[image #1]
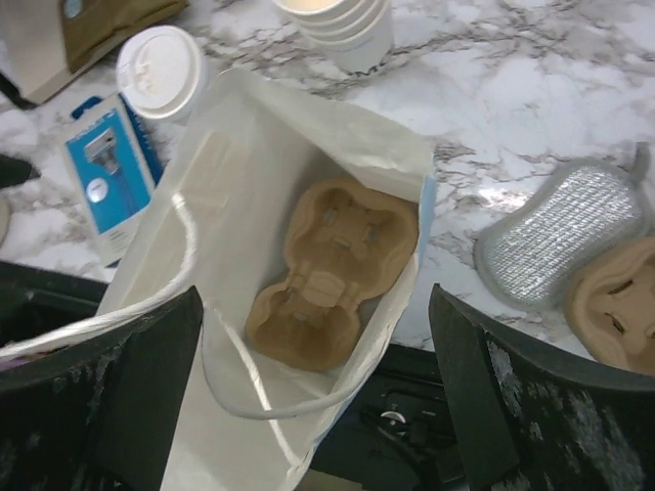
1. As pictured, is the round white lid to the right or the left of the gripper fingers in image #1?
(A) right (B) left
(B)
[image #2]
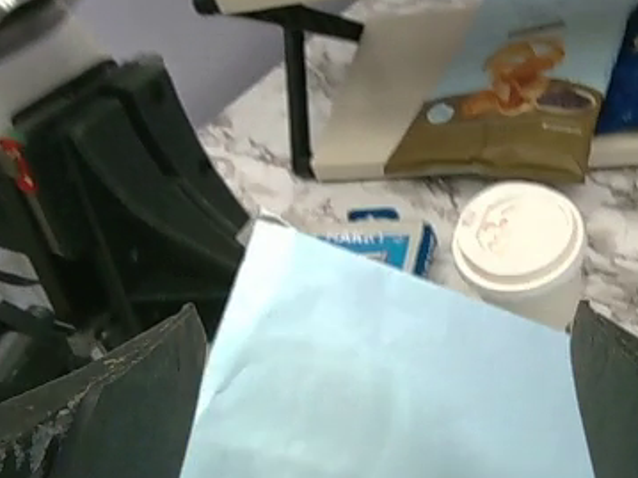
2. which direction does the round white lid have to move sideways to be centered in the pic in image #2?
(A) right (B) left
(B)
